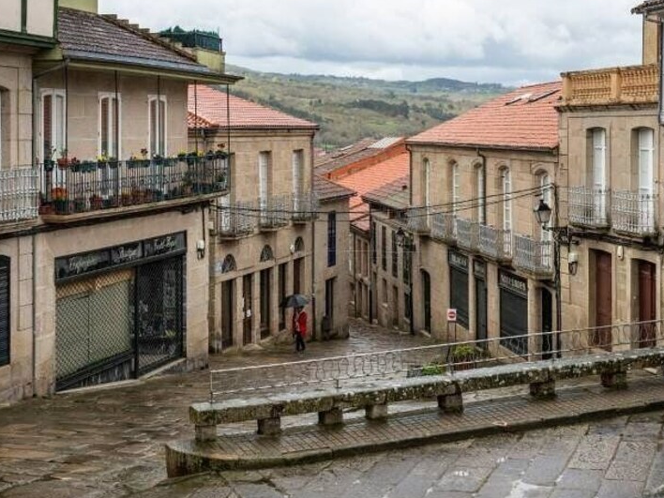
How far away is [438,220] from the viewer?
3805 centimetres

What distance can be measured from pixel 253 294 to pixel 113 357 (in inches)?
491

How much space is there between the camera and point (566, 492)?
1057cm

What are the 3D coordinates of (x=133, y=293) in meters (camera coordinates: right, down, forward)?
(-4.12, 0.92, 23.40)

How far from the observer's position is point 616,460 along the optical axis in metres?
11.6

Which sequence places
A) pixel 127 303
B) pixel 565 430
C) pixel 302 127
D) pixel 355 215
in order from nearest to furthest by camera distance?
pixel 565 430 < pixel 127 303 < pixel 302 127 < pixel 355 215

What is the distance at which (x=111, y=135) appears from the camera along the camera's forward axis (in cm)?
2297

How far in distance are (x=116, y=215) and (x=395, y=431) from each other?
11.1 m

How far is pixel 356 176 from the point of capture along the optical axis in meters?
61.8

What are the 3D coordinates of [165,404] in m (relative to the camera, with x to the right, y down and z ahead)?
(-2.83, 2.65, 19.13)

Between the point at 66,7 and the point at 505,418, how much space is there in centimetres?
1536

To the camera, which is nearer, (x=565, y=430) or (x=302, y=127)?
(x=565, y=430)

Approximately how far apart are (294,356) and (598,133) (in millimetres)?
10482

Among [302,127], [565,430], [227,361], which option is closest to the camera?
[565,430]

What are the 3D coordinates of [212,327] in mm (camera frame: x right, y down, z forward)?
(-3417, 2251, 32169)

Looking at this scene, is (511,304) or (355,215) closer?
(511,304)

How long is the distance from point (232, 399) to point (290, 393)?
0.66 metres

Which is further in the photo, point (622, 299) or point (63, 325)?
point (622, 299)

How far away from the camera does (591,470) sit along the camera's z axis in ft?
36.9

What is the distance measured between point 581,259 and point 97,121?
12.4 m

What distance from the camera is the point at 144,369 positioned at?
24025mm

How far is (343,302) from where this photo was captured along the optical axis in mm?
44258

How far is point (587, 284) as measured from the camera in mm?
27512
